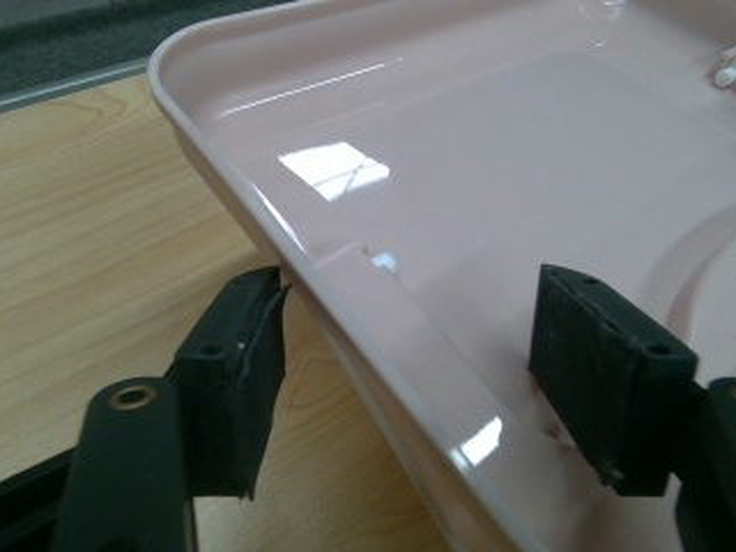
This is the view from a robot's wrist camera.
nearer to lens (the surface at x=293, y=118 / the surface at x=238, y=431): The surface at x=238, y=431.
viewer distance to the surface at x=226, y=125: 134 mm.
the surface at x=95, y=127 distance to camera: 229 mm.
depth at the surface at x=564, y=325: 90 mm.
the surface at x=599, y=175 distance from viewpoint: 162 mm.
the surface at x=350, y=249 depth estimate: 94 mm.
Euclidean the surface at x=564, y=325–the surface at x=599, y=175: 92 mm.
